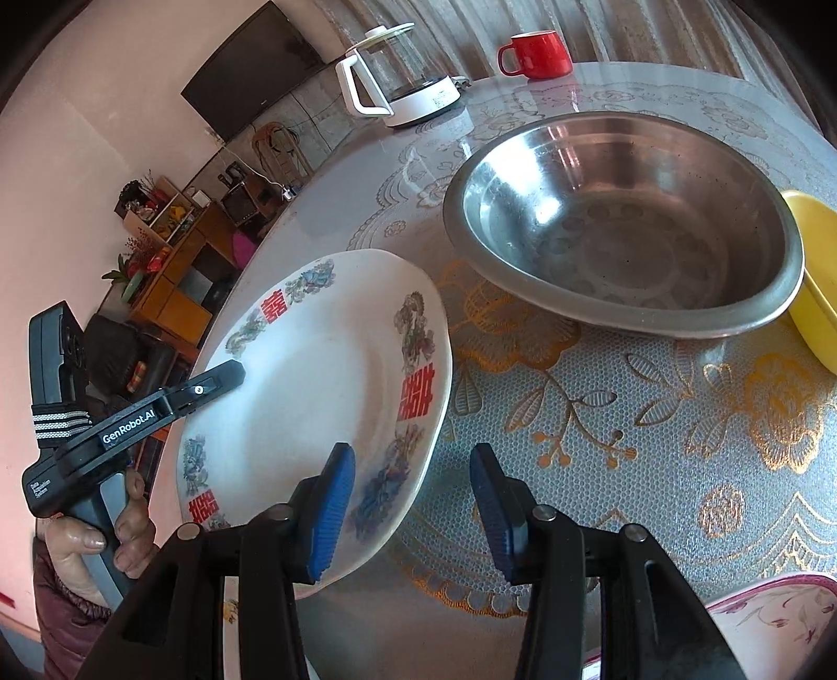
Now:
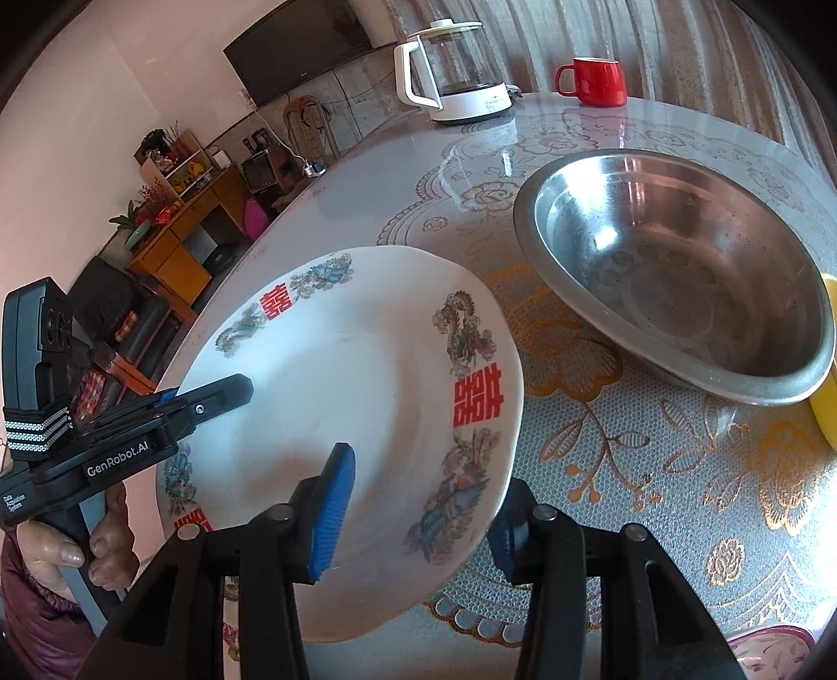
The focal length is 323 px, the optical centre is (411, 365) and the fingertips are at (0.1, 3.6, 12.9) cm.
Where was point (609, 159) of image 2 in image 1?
[534, 132]
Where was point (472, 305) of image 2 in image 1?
[423, 305]
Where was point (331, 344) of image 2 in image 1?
[319, 343]
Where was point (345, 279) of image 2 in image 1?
[329, 282]
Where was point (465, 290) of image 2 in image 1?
[419, 290]
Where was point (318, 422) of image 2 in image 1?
[307, 416]
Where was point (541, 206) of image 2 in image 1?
[470, 192]
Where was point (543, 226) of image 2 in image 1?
[474, 211]
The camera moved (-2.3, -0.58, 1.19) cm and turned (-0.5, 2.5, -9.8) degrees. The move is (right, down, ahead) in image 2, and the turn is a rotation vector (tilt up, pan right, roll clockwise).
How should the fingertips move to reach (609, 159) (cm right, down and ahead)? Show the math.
Match in image 1: (534, 132)
Lens distortion: too large to triangulate
Estimated depth ≈ 13.3 cm
Right of the camera ≈ 11.6 cm
Down from the camera ≈ -12.1 cm
Offset = (right, down, depth) − fingertips = (11.6, -12.1, 13.3) − (0.1, 3.6, 12.9) = (11.5, -15.7, 0.4) cm
Is that point where the fingertips would close? no
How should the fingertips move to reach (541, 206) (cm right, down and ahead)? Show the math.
Match in image 1: (470, 192)
Lens distortion: too large to triangulate
Estimated depth ≈ 12.6 cm
Right of the camera ≈ 5.9 cm
Down from the camera ≈ -7.3 cm
Offset = (right, down, depth) − fingertips = (5.9, -7.3, 12.6) − (0.1, 3.6, 12.9) = (5.8, -10.9, -0.3) cm
Is that point where the fingertips would close? no
